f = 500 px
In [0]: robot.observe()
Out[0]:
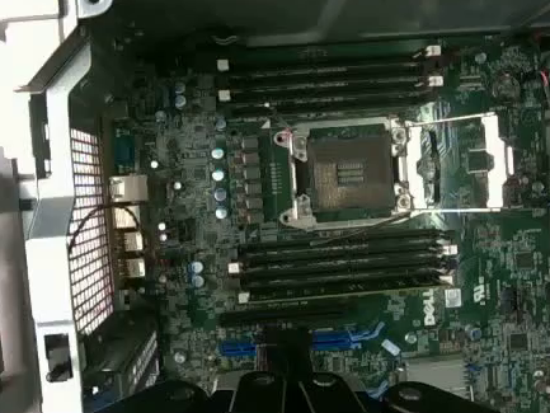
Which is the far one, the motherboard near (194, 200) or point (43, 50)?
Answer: The motherboard near (194, 200), I'd say.
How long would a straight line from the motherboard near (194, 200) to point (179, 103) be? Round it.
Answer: Around 7 cm, point to point.
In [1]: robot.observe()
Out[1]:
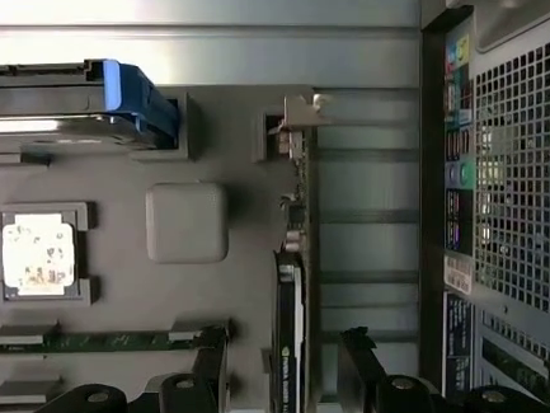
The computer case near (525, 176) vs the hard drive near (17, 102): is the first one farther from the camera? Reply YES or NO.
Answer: YES
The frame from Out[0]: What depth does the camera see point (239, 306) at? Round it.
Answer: Point (239, 306) sits about 35 cm away.
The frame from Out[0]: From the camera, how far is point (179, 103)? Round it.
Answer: Approximately 34 cm.
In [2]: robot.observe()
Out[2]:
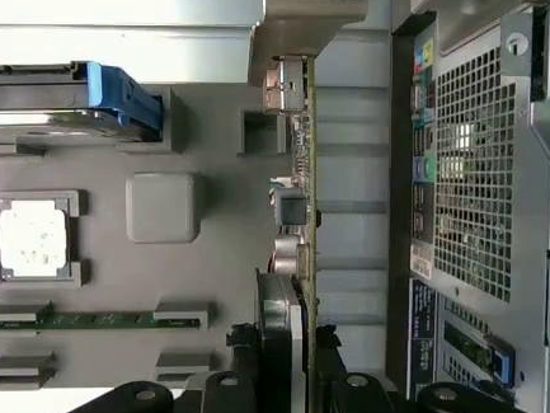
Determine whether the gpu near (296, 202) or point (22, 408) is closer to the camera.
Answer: The closer one is the gpu near (296, 202).
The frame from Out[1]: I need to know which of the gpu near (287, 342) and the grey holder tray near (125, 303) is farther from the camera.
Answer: The grey holder tray, it's more distant.
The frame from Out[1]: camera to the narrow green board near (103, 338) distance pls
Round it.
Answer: Estimated at 31 cm.
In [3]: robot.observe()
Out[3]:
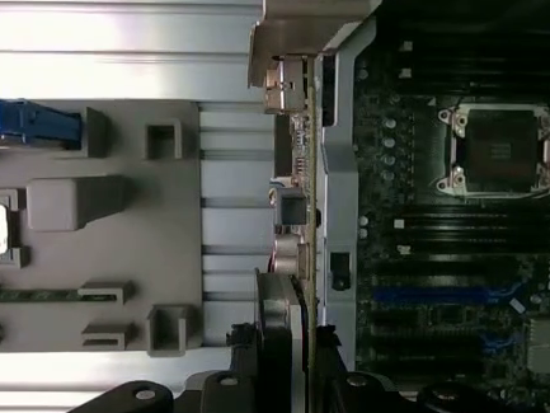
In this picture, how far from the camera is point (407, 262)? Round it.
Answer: 41 cm from the camera.
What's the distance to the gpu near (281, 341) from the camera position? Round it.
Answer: Roughly 13 cm.
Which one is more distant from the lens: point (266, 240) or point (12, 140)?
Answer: Farther: point (266, 240)
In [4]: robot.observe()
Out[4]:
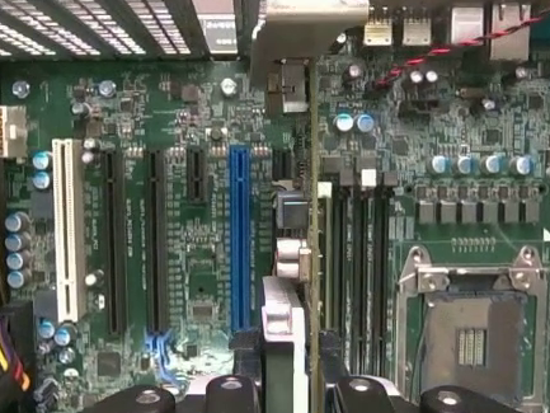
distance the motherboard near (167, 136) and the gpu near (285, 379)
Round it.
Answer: ~15 cm
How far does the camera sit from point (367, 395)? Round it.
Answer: It's about 11 cm away.
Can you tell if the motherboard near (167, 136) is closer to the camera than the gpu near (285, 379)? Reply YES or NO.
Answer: NO
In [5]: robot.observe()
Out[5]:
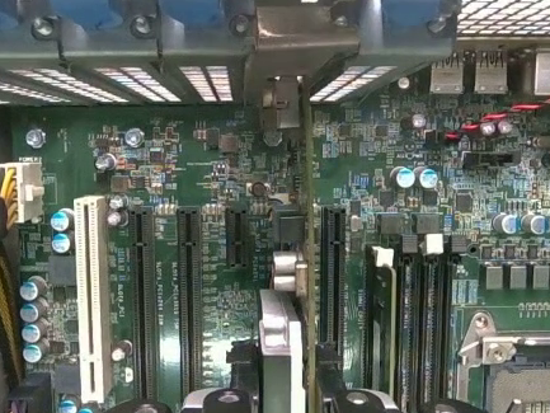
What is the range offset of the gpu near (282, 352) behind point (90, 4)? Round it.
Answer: Roughly 4 cm.
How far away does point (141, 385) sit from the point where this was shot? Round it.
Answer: Close to 22 cm.
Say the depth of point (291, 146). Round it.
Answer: Point (291, 146) sits about 21 cm away.
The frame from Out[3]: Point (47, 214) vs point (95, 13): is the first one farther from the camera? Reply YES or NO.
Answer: NO
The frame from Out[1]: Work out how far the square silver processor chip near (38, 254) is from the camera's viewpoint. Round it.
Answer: 30 cm.
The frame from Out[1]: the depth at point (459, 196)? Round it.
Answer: 29 cm or so.
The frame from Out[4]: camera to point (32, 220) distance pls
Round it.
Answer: It's about 24 cm away.
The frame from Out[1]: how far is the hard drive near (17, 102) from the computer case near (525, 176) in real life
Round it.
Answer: 21 cm
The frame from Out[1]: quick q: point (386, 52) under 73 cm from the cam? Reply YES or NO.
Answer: YES
